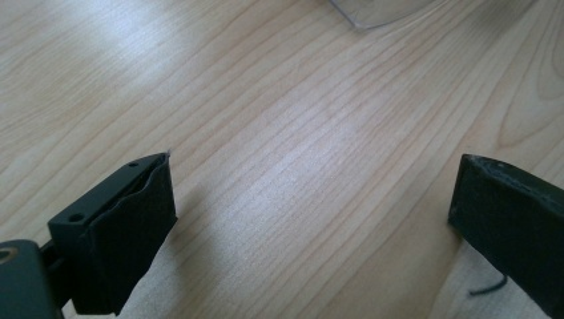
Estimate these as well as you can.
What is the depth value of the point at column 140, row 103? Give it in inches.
Approx. 4.8 inches
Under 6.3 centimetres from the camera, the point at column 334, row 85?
No
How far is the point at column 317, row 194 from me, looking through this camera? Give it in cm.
Approx. 10.2 centimetres
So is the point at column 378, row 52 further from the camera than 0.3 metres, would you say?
No
